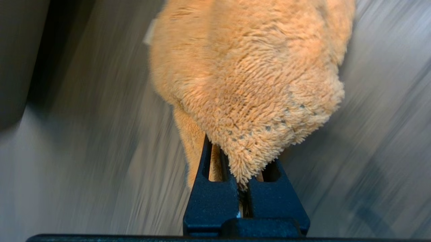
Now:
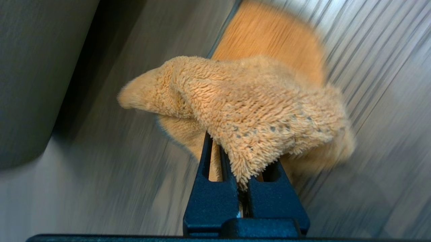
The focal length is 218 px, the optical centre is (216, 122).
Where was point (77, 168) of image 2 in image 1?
[55, 140]
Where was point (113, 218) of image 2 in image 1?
[92, 187]
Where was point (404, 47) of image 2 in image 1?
out of view
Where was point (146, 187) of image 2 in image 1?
[121, 155]
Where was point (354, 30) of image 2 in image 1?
out of view
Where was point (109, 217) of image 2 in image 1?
[88, 187]
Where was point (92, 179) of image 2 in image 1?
[70, 150]
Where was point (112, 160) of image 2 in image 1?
[87, 130]
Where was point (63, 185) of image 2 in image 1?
[42, 157]
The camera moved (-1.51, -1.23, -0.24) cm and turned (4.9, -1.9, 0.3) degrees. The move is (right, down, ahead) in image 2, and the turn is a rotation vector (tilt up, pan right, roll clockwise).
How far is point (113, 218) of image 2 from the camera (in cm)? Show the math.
Same point in image 1: (92, 187)
Lens distortion: small
Corrected for the turn = (92, 187) rotated by (-4.9, 1.9, -0.3) degrees = (98, 207)
Disparity in x = 98 - 113 = -15 px
Pixels from centre = 98 - 216 = -118 px
Depth = (focal length · move right - pixels from centre · move ahead) / disparity = (218 · (-1.51) - (-118) · (-0.24)) / (-15) = (-329.18 - 28.32) / (-15) = -357.5 / (-15) = 23.8 cm
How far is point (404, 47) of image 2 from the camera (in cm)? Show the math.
Same point in image 1: out of view, so can't triangulate
Estimated depth ≈ 14.2 cm
